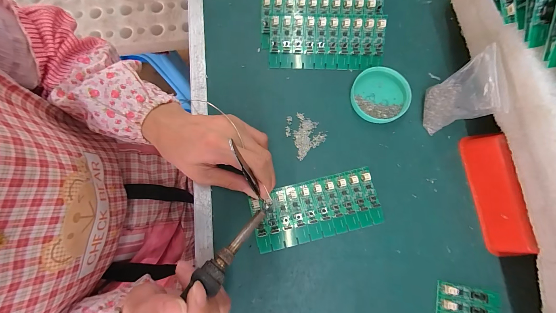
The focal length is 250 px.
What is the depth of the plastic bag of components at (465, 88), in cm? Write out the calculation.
Endpoints: (424, 102), (505, 76)
True size: about 9.0 cm
Apparent size = sqrt((505 - 424)^2 + (102 - 76)^2) = 85 px
Distance from the camera = focal length * true size / apparent size = 250 * 9.0 / 85 = 26.5 cm
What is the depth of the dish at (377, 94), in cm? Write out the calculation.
Endpoints: (350, 94), (411, 94)
True size: about 7.3 cm
Apparent size = 411 - 350 = 61 px
Distance from the camera = focal length * true size / apparent size = 250 * 7.3 / 61 = 29.9 cm
